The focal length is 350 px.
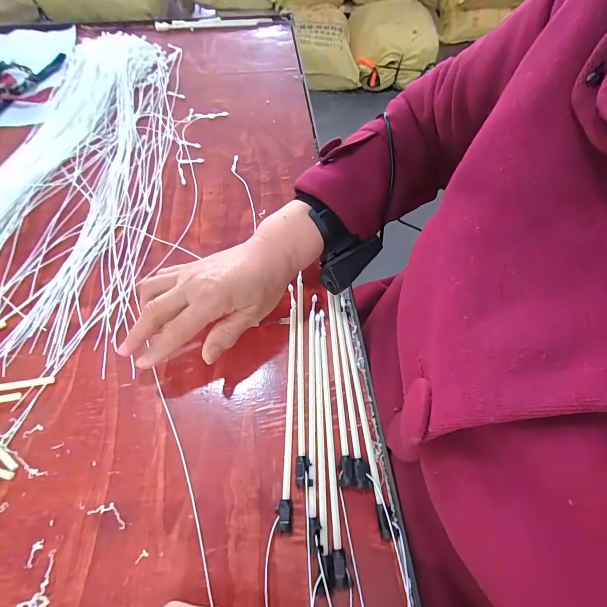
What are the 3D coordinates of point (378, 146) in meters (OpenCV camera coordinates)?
(0.069, -0.144, 0.328)

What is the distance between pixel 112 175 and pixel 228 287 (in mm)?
308

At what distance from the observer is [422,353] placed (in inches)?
8.24

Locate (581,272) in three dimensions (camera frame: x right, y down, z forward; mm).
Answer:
(110, -12, 141)

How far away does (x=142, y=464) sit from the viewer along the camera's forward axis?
297mm

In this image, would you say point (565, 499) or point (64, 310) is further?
point (64, 310)

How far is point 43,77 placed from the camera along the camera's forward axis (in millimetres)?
597

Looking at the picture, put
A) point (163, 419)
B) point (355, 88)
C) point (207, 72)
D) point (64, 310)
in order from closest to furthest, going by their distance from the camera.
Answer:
point (163, 419), point (64, 310), point (207, 72), point (355, 88)

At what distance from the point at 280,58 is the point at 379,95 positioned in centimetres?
135.2

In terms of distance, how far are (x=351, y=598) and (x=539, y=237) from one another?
0.888 ft

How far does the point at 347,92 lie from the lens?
1.77 metres

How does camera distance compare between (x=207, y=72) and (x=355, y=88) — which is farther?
(x=355, y=88)

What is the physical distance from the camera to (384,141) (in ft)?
1.08

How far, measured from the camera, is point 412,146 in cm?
32.4

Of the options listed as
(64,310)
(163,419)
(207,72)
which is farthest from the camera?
(207,72)

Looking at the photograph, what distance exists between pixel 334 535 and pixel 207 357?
171 millimetres

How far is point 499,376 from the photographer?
147mm

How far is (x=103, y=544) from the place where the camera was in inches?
10.49

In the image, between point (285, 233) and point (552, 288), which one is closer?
point (552, 288)

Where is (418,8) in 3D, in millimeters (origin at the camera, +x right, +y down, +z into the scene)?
(612, -1573, 1920)

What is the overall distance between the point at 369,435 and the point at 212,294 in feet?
0.60

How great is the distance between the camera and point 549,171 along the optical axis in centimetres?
15.1

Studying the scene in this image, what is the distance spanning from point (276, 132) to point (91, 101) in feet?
0.94
